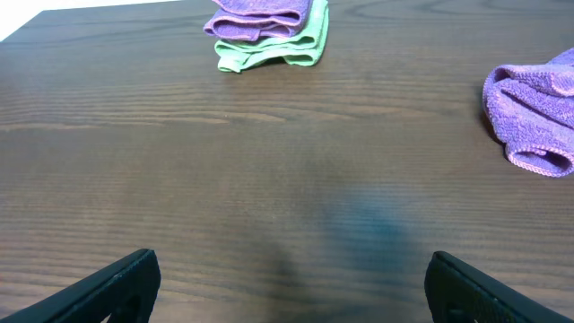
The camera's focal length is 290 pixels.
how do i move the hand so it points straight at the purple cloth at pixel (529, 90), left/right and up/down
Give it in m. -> 0.208 m right and 0.018 m up.
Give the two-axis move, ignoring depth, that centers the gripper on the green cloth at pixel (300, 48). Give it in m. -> 0.014 m right and 0.039 m up.
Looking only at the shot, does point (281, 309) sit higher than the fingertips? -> No.
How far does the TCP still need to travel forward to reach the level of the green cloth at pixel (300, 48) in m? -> 0.315 m.
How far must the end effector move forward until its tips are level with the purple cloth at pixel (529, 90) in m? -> 0.181 m.
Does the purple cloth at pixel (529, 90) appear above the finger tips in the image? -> Yes.
